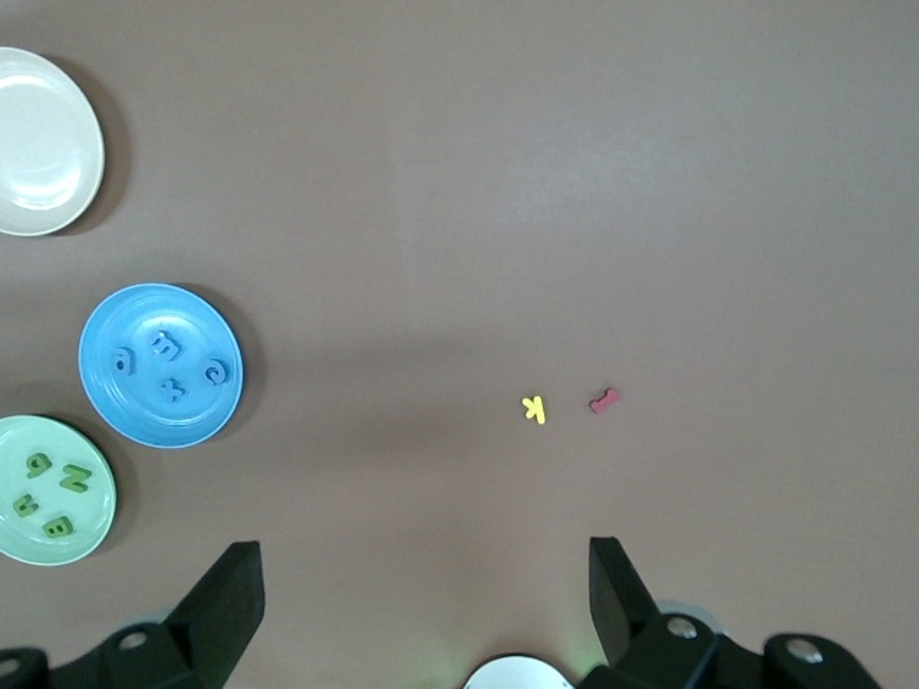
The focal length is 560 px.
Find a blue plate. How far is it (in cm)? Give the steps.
Pixel: (161, 359)
Opposite edges: (160, 284), (160, 447)
Span in the image = 447 - 284 = 163 px
Actual span ≈ 19.5 cm
Distance = focal length × actual span / span in the image = 560 × 19.5 / 163 = 67.0 cm
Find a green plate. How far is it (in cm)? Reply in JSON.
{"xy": [55, 474], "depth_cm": 69.2}
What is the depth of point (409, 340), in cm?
65.1
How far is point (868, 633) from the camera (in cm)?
68.6
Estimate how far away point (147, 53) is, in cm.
60.9
